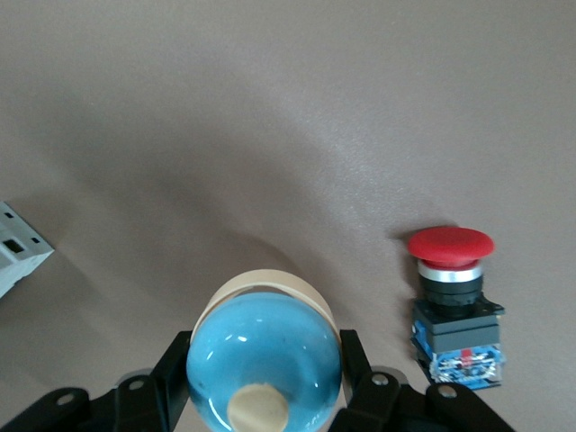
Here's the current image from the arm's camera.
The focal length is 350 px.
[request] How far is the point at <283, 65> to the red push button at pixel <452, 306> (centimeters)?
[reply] 14.0 cm
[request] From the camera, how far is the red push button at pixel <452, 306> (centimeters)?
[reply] 16.3 cm
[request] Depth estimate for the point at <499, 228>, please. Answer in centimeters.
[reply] 18.3 cm
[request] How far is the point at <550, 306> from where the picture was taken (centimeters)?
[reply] 19.1 cm
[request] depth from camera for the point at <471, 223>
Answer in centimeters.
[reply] 18.2 cm
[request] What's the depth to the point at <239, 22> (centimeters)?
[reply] 16.4 cm
